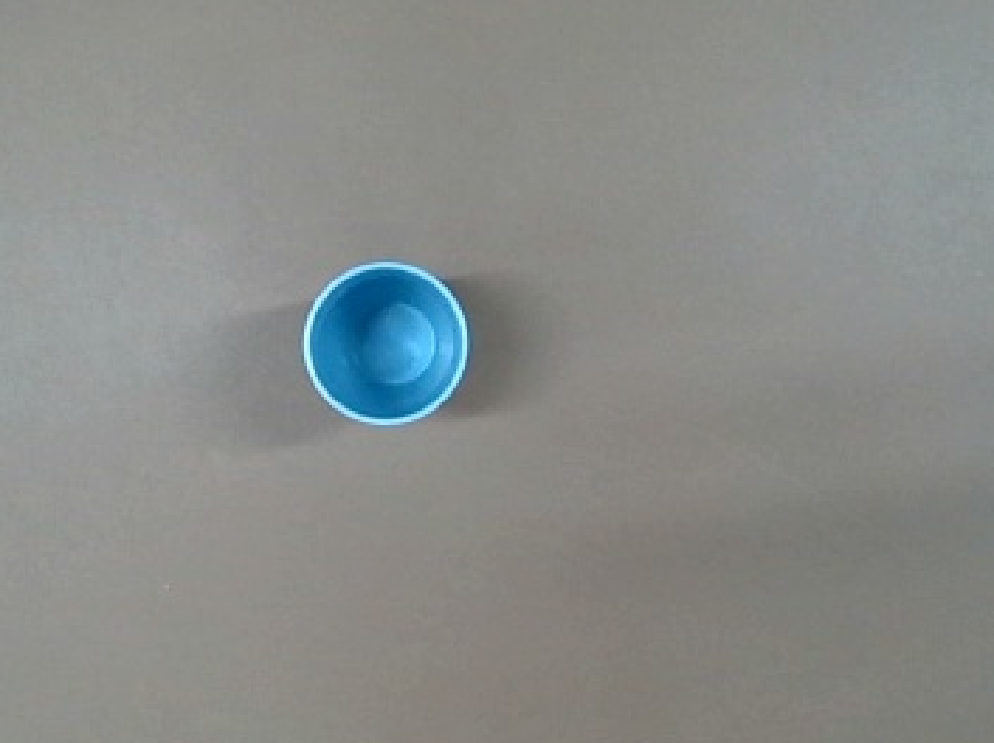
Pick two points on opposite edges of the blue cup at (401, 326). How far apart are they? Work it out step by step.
Actual size ≈ 8.4 cm
Edges: (328, 401), (443, 285)
Apparent size = √((443 - 328)² + (401 - 285)²) = 163 px
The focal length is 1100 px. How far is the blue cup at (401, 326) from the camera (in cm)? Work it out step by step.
Distance = focal length × actual size / apparent size = 1100 × 8.4 / 163 = 56.7 cm
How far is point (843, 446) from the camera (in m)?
0.628
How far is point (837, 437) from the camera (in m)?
0.627
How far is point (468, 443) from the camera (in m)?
0.625
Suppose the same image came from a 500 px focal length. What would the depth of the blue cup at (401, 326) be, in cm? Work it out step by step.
Distance = focal length × actual size / apparent size = 500 × 8.4 / 163 = 25.8 cm
